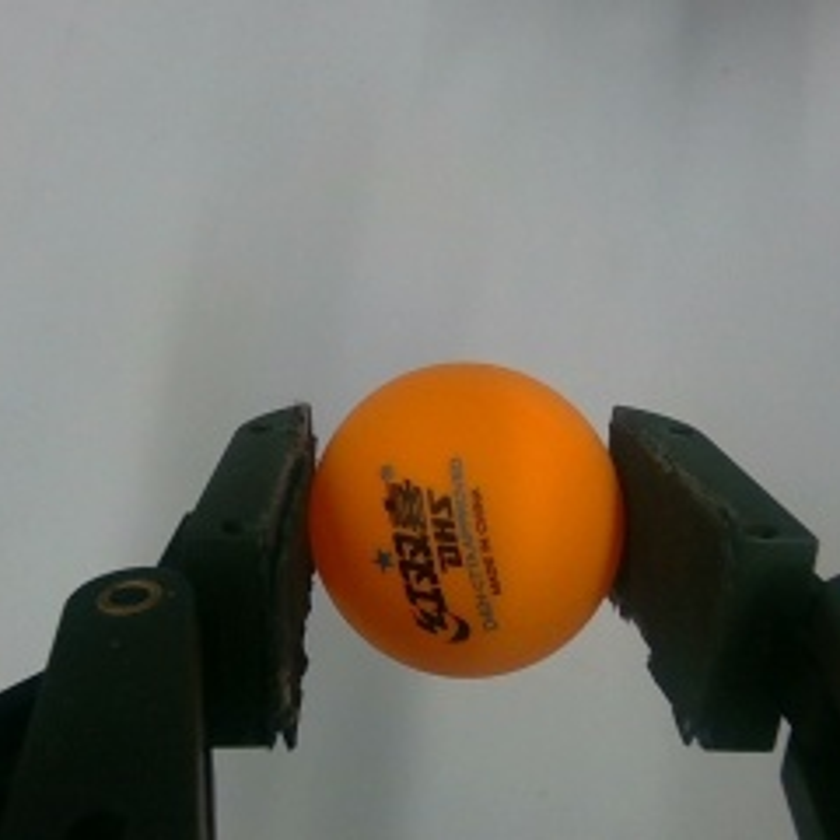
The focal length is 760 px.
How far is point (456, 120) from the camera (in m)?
0.294
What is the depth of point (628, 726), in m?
0.232
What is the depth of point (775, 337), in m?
0.249
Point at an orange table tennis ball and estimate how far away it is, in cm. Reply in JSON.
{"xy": [463, 505], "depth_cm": 7.4}
